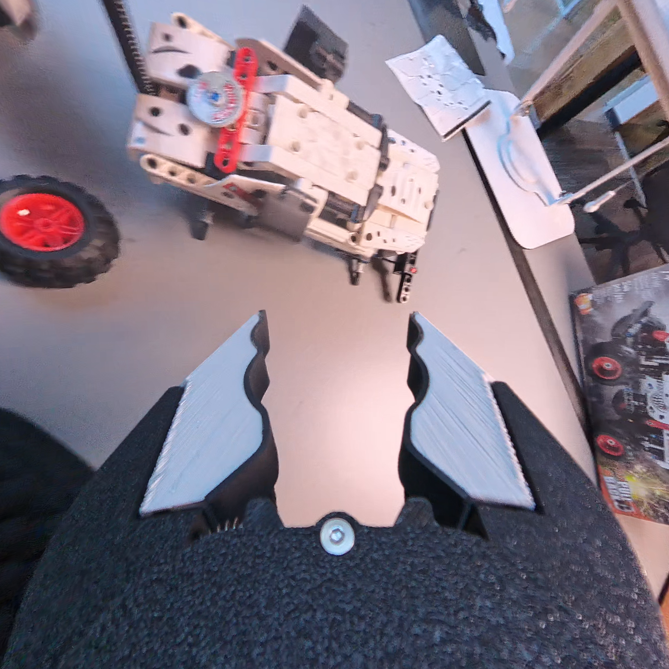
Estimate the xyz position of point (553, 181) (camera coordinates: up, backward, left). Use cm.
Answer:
(22.2, -43.9, -32.3)

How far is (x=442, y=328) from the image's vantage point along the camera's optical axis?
284 mm

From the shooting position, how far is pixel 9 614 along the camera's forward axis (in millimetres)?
118

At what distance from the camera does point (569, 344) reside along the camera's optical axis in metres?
0.372

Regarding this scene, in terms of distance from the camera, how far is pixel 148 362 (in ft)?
0.578

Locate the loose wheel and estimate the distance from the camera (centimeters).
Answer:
[44,229], 15.3 centimeters

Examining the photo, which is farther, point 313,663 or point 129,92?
point 129,92

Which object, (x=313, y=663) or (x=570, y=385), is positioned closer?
(x=313, y=663)

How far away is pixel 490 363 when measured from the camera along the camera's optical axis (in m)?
0.301

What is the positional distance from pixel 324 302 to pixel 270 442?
0.171 m

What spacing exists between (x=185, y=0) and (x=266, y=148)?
0.221m

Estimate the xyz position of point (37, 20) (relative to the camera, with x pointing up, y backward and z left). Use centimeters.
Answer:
(19.2, -19.5, 18.1)

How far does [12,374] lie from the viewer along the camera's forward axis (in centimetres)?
15.1

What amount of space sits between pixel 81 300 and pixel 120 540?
0.163 meters

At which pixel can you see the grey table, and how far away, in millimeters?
[99, 334], 170 millimeters

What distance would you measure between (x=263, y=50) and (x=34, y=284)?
16.3 cm

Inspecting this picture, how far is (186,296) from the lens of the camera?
0.194m

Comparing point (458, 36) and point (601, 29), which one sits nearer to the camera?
point (458, 36)

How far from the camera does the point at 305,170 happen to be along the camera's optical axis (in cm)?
14.7
